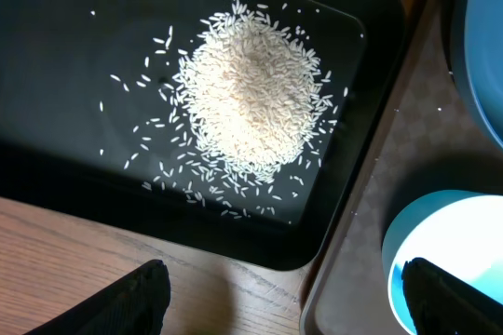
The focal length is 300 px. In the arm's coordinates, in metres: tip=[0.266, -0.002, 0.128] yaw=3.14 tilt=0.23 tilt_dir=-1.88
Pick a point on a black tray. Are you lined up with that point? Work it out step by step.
Black tray: at (49, 129)
Where the gripper would land: (270, 171)
Offset right in the image: about -0.155 m
Offset up in the image: about 0.032 m
Image right, in the arm's axes = (cos(yaw), sin(yaw)) = (cos(3.14), sin(3.14)) = (-1.000, 0.002)
Image up, in the arm's axes = (-sin(yaw), cos(yaw)) = (-0.002, -1.000)
Move = offset right * image right + offset up * image up = -0.155 * (-1.000, 0.002) + 0.032 * (-0.002, -1.000) = (0.155, -0.032) m
Target = tip + move = (0.266, -0.002) + (0.155, -0.032) = (0.421, -0.034) m
Length of the move = sqrt(0.155^2 + (-0.032)^2) = 0.158 m
Lined up (within 0.02 m)? 0.158 >= 0.02, so no
